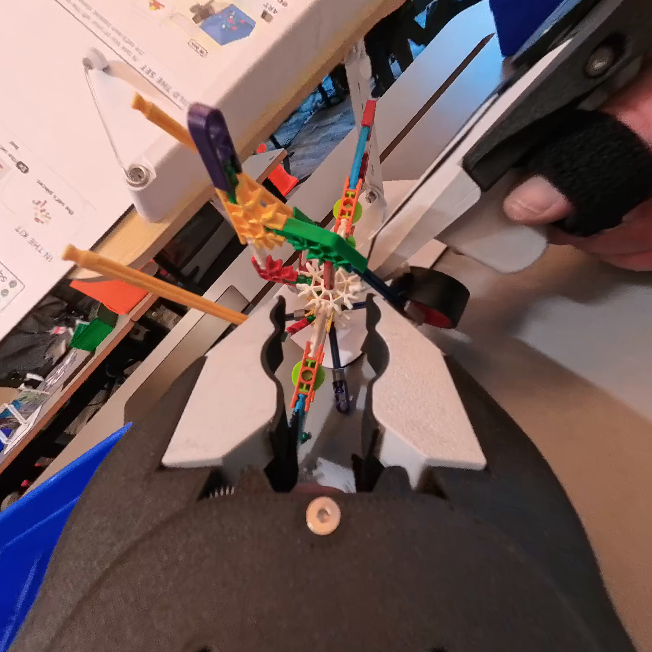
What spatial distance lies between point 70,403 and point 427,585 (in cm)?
206.3

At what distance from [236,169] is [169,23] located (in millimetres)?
155

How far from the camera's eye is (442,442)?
0.215 feet

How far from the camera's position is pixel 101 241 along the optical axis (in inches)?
6.08

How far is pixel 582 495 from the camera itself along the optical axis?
0.12 metres

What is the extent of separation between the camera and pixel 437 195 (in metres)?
0.10

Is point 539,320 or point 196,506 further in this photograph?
point 539,320

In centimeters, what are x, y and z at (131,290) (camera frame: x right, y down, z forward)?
(-100.8, -18.4, 141.5)

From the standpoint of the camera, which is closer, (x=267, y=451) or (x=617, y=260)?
(x=267, y=451)

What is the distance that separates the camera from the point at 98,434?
43.0cm

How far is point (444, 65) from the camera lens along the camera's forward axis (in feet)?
1.45

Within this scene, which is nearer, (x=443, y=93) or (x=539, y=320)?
(x=539, y=320)

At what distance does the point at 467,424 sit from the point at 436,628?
4.2 cm

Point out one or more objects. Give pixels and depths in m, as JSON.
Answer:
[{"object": "worktop", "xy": [169, 225], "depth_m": 0.156}, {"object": "colourful rod-and-connector toy model", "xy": [317, 278], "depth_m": 0.136}, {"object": "printed sheet", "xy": [53, 123], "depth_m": 0.158}]

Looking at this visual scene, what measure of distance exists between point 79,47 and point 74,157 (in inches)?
2.67

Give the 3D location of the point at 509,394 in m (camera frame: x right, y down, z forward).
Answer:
(0.103, 0.039, 0.154)

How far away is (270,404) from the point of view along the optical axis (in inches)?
2.95

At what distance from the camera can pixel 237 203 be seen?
0.10 m
